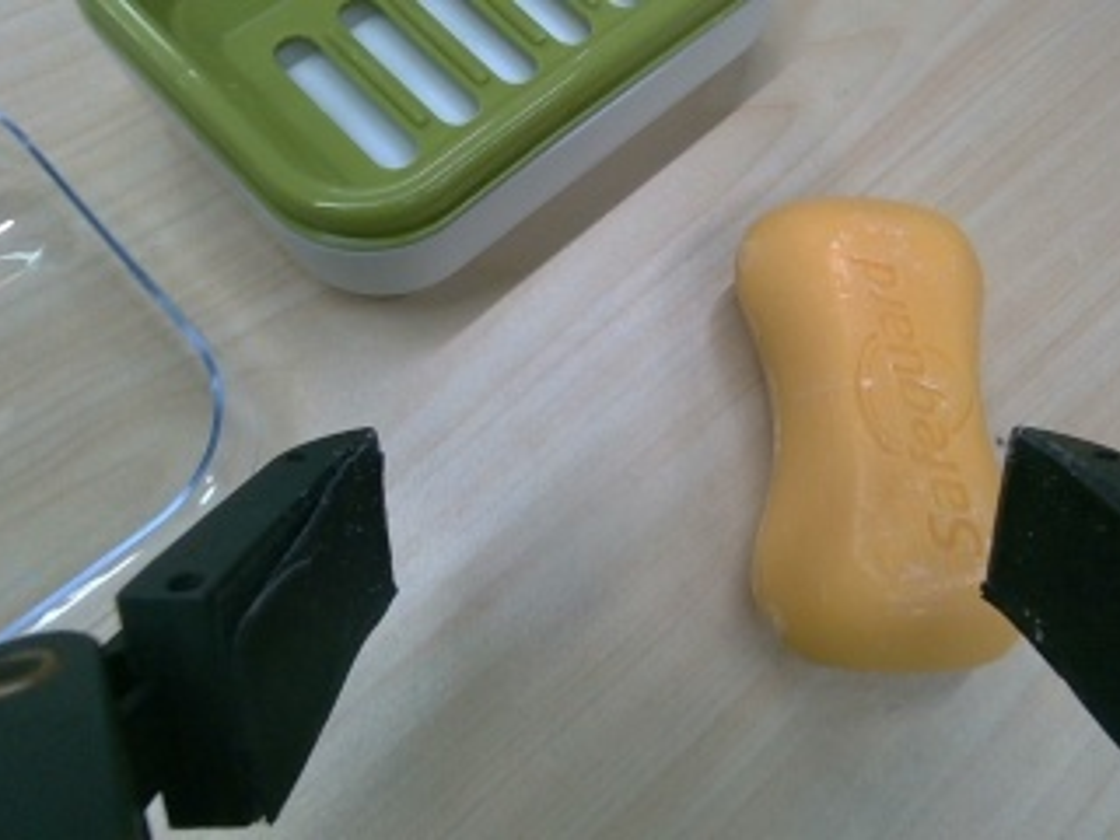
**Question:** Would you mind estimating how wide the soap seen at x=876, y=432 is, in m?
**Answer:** 0.037 m.

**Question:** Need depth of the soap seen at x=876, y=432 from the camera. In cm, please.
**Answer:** 13.2 cm.

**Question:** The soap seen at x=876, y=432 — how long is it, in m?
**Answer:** 0.088 m.

